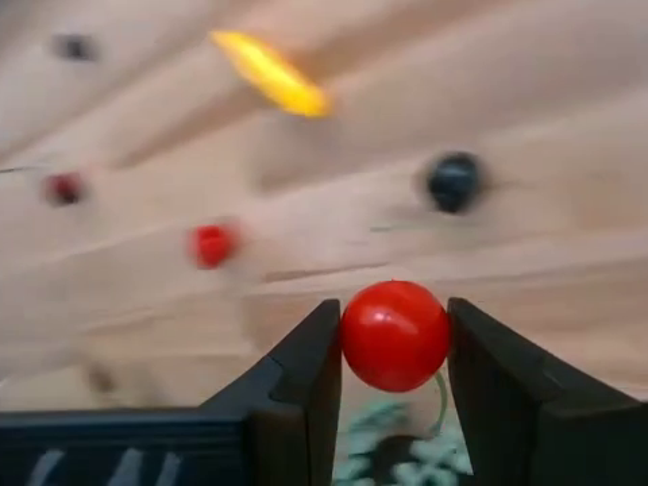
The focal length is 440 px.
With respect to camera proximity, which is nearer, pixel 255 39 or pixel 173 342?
pixel 255 39

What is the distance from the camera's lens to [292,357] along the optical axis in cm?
7.4

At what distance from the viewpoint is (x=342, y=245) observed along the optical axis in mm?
222

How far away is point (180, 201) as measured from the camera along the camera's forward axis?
0.28m

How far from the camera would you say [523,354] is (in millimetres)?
72

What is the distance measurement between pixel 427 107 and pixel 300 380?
5.74 inches

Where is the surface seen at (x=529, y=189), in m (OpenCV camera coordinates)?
(0.082, -0.021, 0.168)

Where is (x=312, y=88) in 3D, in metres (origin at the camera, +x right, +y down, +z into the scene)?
(-0.005, -0.070, 0.200)

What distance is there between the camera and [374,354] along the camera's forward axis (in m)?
0.09

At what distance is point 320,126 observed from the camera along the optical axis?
21.0 cm

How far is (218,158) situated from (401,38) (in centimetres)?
12.2

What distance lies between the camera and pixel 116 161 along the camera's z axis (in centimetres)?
30.0

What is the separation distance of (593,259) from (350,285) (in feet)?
0.37

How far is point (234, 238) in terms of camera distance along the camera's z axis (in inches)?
10.28

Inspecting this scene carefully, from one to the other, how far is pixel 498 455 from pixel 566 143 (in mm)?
128

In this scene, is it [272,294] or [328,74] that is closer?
[328,74]

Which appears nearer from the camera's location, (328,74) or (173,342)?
(328,74)

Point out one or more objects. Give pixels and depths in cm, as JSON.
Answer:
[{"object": "small red ball", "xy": [396, 335], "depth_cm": 9.0}]
